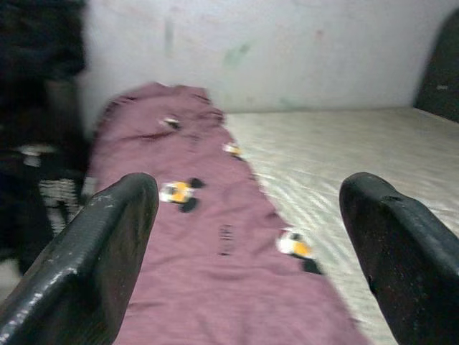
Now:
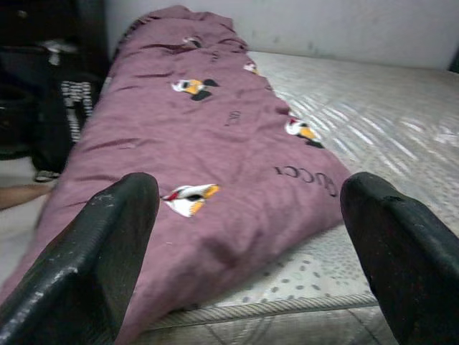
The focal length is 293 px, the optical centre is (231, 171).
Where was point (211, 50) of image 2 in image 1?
[190, 132]
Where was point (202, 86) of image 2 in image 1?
[188, 190]
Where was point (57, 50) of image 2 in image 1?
[31, 153]
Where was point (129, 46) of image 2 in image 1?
[108, 138]
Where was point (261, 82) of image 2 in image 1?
[244, 170]
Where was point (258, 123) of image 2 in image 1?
[251, 245]
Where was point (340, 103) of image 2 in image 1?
[322, 181]
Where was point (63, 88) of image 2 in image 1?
[41, 187]
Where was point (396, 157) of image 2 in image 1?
hidden
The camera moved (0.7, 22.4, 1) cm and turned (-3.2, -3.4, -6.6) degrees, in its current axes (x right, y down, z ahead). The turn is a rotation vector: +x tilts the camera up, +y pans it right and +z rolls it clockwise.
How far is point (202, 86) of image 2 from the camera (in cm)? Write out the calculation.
Match in image 1: (188, 190)
Lens distortion: small
Without the rotation = (188, 190) rotated by (3.2, 3.4, 6.6) degrees = (205, 170)
Parallax in y = 170 − 86 = 84 px
Pixels from centre = 170 − 171 = -1 px
Depth = (focal length × move down − pixels from centre × move ahead) / parallax = (293 × 22.4 − (-1) × 1) / 84 = (6563.2 − (-1)) / 84 = 6564.2 / 84 = 78.1 cm
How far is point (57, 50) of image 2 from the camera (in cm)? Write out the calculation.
Match in image 1: (31, 153)
Lens distortion: small
Without the rotation = (31, 153) rotated by (3.2, 3.4, 6.6) degrees = (58, 116)
Parallax in y = 116 − 50 = 66 px
Pixels from centre = 116 − 171 = -55 px
Depth = (focal length × move down − pixels from centre × move ahead) / parallax = (293 × 22.4 − (-55) × 1) / 66 = (6563.2 − (-55)) / 66 = 6618.2 / 66 = 100.3 cm
